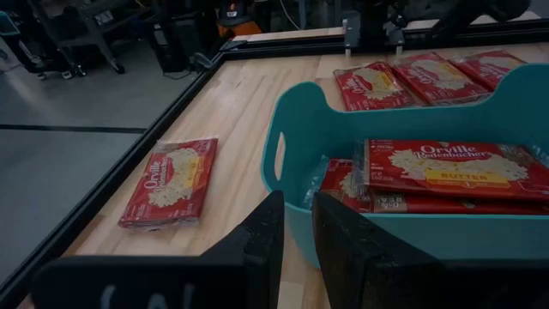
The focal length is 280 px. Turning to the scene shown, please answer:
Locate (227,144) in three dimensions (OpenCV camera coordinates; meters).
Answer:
(-0.077, -0.020, 0.441)

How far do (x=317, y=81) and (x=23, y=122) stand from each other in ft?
11.287

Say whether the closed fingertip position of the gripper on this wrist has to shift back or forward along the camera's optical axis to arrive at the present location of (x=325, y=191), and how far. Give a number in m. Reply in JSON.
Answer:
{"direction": "forward", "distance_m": 0.183}

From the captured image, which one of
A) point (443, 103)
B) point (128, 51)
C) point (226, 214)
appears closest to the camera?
point (226, 214)

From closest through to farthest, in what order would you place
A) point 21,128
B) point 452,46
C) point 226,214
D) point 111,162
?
point 226,214 < point 452,46 < point 111,162 < point 21,128

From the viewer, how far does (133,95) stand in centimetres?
282.4

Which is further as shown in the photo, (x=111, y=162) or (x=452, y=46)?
(x=111, y=162)

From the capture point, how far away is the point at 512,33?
0.544m

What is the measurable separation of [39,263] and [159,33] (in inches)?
122.50

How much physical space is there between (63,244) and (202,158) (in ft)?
0.648

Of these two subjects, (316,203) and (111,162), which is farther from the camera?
(111,162)

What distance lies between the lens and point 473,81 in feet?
1.504

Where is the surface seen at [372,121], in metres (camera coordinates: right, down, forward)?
(0.111, -0.041, 0.320)

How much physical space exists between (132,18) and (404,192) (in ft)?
13.670

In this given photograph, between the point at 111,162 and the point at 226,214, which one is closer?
the point at 226,214

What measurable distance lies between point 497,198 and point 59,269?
29.5 cm

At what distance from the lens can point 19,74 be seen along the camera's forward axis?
398.4 cm

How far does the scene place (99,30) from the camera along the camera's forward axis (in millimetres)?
3259

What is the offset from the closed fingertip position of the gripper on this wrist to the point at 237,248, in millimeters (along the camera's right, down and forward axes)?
(-19, 2, -47)

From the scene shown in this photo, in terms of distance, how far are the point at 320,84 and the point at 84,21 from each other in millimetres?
3723

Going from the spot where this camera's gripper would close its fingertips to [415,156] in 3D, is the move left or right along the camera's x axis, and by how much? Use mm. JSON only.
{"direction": "right", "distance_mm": 132}

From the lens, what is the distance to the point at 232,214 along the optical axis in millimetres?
334

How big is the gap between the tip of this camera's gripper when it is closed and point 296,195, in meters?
0.199

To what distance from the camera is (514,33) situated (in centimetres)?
54.5

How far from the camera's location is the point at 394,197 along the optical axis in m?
0.252

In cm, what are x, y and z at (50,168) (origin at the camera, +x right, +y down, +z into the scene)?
(-169.9, 8.7, 206.4)

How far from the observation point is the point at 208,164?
39.3 cm
